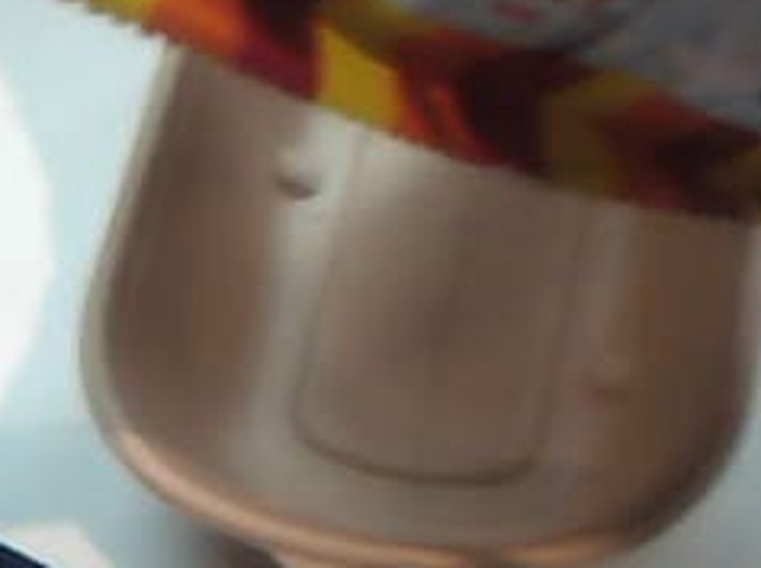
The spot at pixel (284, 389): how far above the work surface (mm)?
0
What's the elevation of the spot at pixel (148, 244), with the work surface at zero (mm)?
43
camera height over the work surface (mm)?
277
